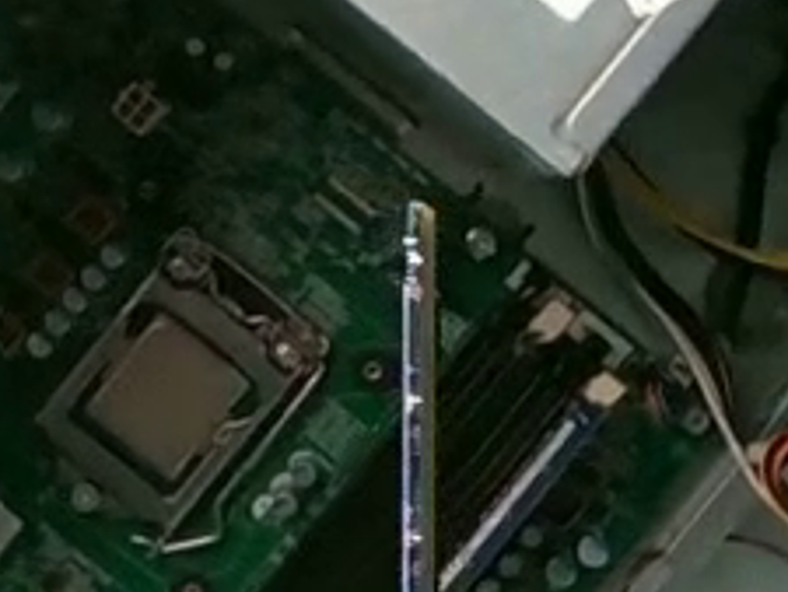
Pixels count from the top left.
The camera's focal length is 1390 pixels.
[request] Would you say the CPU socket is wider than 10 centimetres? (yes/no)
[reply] no
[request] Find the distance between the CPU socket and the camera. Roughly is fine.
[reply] about 36 centimetres
